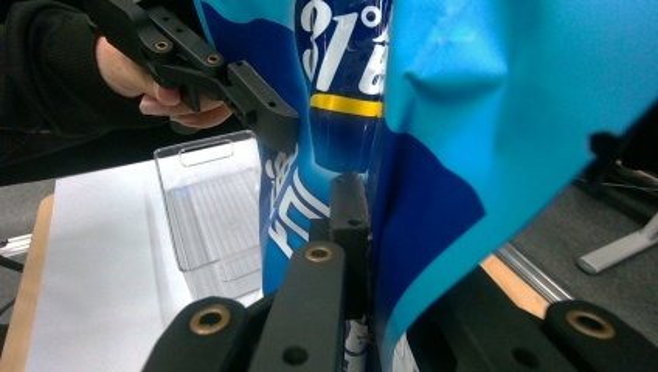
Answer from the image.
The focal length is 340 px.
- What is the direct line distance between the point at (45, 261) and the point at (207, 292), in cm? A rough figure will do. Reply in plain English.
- The distance from the point at (45, 261) to the point at (207, 292) is 23 centimeters.
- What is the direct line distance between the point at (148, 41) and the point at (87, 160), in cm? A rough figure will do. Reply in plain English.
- The distance from the point at (148, 41) to the point at (87, 160) is 144 centimeters.
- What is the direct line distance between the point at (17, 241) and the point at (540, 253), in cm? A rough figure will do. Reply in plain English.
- The distance from the point at (17, 241) to the point at (540, 253) is 203 centimeters.
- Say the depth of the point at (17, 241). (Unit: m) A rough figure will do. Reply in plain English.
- The z-distance from the camera to the point at (17, 241) is 1.28 meters.
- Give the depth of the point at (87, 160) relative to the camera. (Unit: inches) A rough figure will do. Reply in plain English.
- The camera is separated from the point at (87, 160) by 51 inches.
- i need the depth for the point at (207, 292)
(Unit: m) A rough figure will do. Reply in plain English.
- Measured from the camera, the point at (207, 292) is 0.41 meters away.
